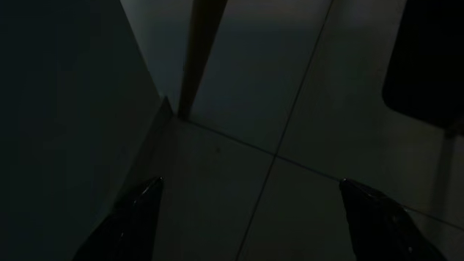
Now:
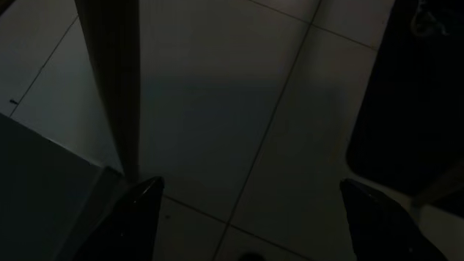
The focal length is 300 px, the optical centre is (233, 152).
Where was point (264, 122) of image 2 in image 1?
[302, 64]
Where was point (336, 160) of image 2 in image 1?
[371, 98]
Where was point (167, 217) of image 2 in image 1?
[218, 150]
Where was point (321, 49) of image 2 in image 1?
out of view
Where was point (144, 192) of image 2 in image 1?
on the gripper
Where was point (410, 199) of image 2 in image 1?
[442, 132]
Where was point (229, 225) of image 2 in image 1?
[277, 156]
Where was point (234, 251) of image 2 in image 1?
[283, 179]
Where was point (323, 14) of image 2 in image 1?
out of view
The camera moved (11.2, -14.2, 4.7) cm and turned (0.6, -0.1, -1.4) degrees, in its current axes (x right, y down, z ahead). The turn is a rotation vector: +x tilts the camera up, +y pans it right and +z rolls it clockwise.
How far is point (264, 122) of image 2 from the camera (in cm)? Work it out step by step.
In image 1: (302, 64)
Lens distortion: small
Without the rotation = (302, 64) rotated by (-0.6, 0.1, 1.4) degrees = (304, 69)
Parallax in y = 69 - 122 = -53 px
Pixels from centre = 69 - 152 = -83 px
Depth = (focal length * move down - pixels from centre * move ahead) / parallax = (300 * (-14.2) - (-83) * 4.7) / (-53) = (-4260 - (-390.1)) / (-53) = -3869.9 / (-53) = 73.0 cm
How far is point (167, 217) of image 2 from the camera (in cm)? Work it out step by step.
In image 1: (218, 150)
Lens distortion: small
Without the rotation = (218, 150) rotated by (-0.6, 0.1, 1.4) degrees = (219, 153)
Parallax in y = 153 - 217 = -64 px
Pixels from centre = 153 - 152 = 1 px
Depth = (focal length * move down - pixels from centre * move ahead) / parallax = (300 * (-14.2) - 1 * 4.7) / (-64) = (-4260 - 4.7) / (-64) = -4264.7 / (-64) = 66.6 cm
